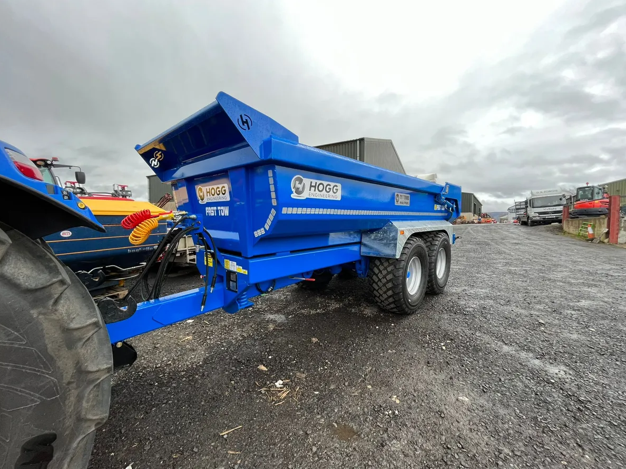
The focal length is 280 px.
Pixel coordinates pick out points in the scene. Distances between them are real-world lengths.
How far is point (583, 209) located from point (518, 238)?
12.7ft

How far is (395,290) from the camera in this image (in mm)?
3309

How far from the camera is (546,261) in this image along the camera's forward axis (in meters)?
7.49

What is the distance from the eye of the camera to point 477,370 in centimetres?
245

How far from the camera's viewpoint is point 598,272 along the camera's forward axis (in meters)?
6.10

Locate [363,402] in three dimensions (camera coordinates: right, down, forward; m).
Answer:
(0.37, 1.24, 2.05)

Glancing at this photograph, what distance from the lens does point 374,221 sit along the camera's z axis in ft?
10.4

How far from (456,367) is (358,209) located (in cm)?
168

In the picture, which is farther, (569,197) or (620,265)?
(569,197)

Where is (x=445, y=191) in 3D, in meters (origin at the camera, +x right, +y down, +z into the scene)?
(2.21, -0.72, 4.69)

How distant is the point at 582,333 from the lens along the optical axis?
317cm

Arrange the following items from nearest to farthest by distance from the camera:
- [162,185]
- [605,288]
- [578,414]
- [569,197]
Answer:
[578,414], [605,288], [569,197], [162,185]

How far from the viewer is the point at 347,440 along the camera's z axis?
68.3 inches

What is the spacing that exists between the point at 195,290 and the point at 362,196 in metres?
1.76

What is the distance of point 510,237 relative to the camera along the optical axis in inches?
516

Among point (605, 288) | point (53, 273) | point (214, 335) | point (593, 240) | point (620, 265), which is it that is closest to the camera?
point (53, 273)

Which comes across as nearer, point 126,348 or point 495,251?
point 126,348

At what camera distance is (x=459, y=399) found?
6.87 feet

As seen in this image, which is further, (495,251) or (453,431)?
(495,251)

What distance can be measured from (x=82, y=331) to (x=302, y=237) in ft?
5.54

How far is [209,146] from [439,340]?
2.93 m

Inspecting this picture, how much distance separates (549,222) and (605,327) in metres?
21.4

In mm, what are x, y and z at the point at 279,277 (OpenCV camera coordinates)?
(-289, 365, 2370)
